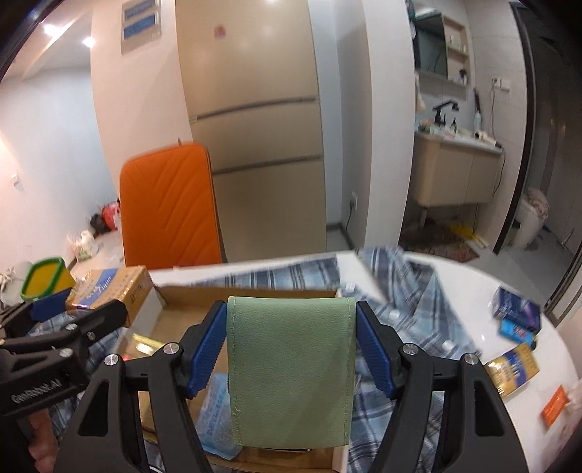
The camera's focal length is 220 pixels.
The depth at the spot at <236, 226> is 1.012m.
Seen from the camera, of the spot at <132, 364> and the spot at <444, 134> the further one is the spot at <444, 134>.
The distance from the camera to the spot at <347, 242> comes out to 1.559m.
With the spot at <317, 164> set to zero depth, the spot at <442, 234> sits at 0.649m.
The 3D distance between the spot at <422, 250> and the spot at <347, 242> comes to 0.568m.
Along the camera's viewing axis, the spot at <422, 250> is 1.405m out.
